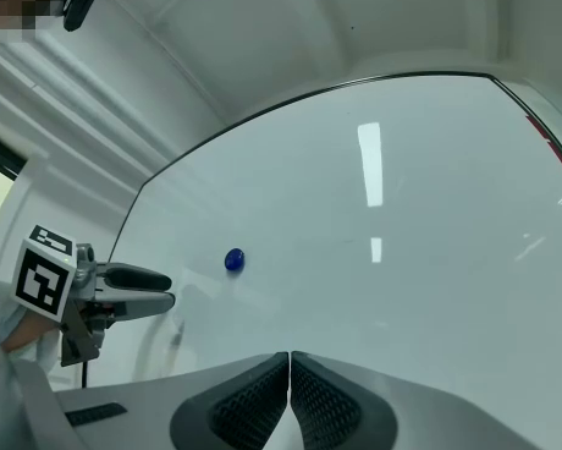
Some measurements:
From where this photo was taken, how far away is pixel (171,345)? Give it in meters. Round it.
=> Maybe 0.22 m.
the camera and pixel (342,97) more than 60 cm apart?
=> no
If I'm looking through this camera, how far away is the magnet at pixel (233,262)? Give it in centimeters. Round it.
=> Close to 22 cm.
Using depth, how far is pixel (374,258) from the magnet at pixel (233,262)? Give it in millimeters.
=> Roughly 160 mm in a straight line.
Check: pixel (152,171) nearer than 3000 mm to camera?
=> yes
